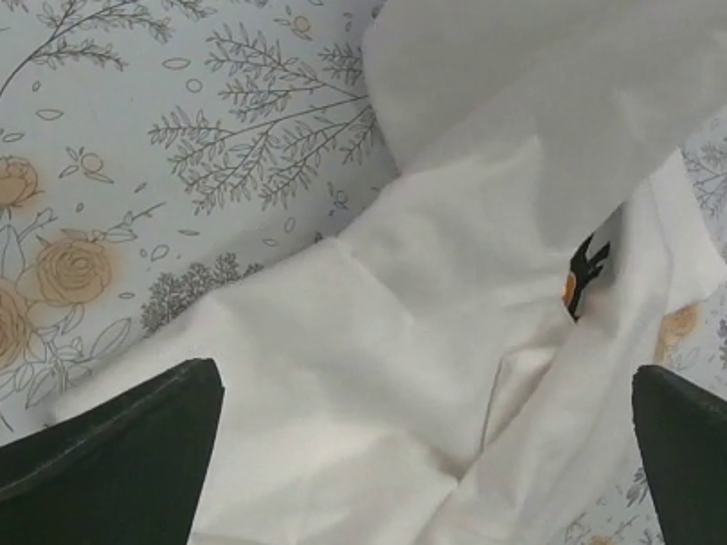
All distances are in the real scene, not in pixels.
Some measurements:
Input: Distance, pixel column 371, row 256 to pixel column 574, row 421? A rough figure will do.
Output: Estimated: 5 in.
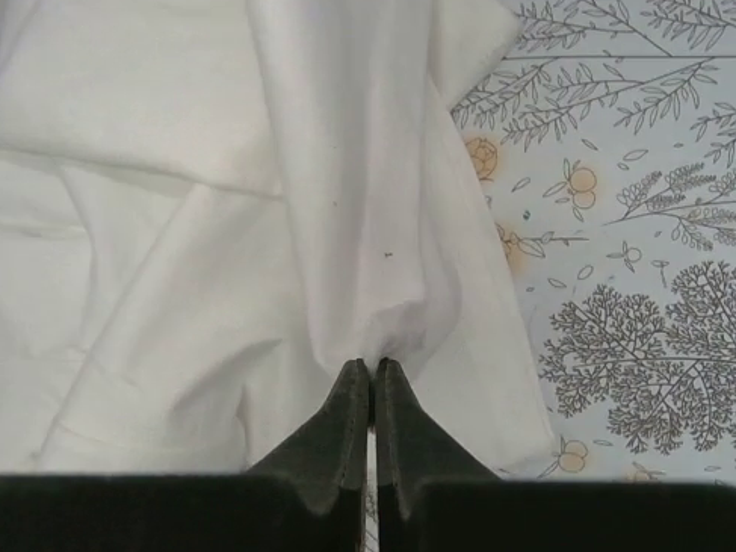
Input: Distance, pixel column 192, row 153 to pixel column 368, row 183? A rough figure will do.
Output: Estimated: 3 in.
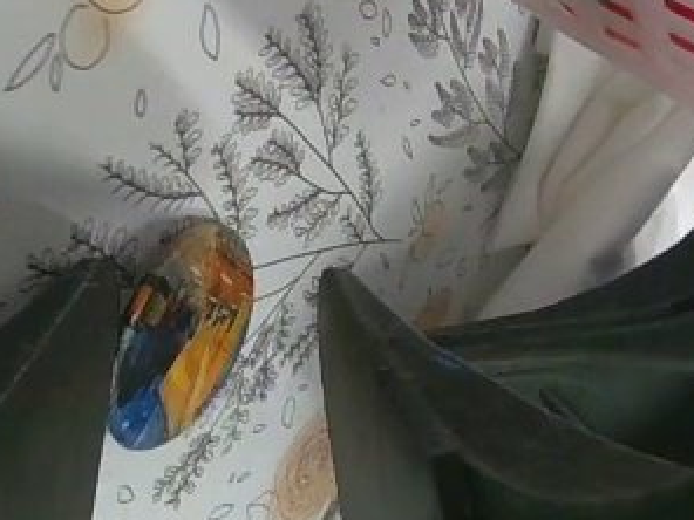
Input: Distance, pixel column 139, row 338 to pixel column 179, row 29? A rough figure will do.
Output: Estimated: 2 in.
